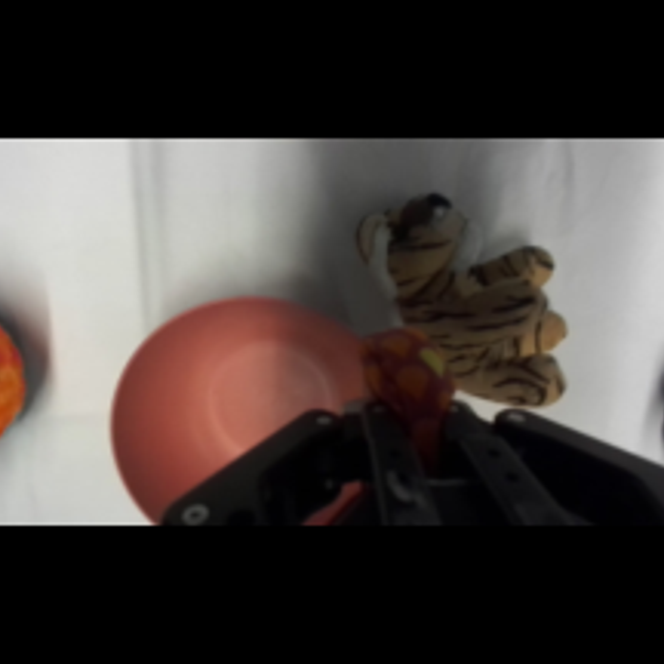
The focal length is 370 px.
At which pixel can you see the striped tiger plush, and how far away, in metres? (468, 302), 0.20 metres
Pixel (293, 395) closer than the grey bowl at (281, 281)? not in the image
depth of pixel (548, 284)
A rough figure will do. 0.25 metres
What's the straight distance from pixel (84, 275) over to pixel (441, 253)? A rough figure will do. 0.24 metres
